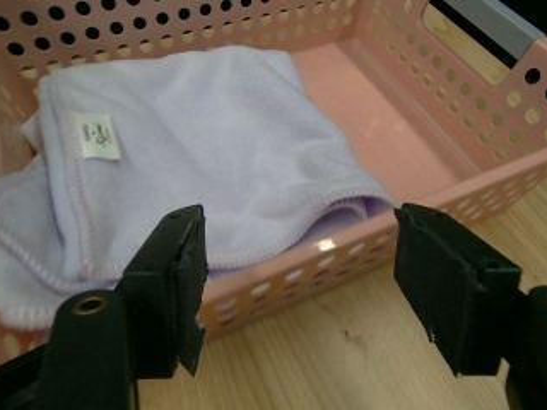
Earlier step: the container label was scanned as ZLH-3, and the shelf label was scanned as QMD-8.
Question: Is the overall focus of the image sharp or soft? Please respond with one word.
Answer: Soft

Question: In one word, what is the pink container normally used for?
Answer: Storage

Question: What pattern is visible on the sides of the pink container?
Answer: The sides are perforated with rows of small round holes.

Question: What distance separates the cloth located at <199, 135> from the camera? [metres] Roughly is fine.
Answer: 0.21 meters

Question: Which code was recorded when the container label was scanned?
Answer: The container label was scanned as ZLH-3.

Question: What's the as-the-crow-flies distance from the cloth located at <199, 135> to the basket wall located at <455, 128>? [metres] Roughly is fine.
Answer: 0.18 meters

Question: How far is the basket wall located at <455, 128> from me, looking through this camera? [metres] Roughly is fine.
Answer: 0.26 meters

